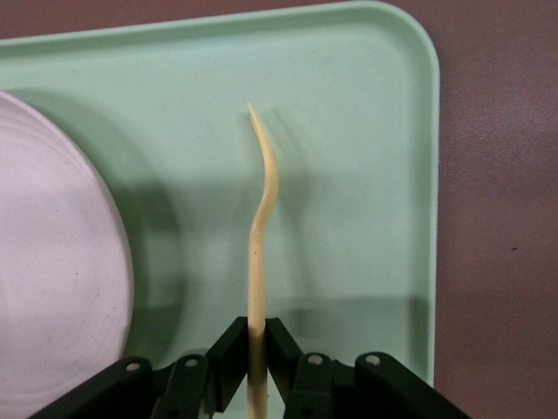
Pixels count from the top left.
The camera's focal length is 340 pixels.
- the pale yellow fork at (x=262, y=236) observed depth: 6.3 inches
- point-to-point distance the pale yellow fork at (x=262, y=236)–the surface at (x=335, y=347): 2.8 inches
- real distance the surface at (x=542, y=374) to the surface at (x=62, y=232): 10.3 inches
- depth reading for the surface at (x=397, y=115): 6.2 inches
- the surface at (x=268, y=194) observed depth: 6.3 inches
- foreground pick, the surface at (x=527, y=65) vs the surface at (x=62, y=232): The surface at (x=527, y=65)
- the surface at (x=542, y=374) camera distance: 6.4 inches
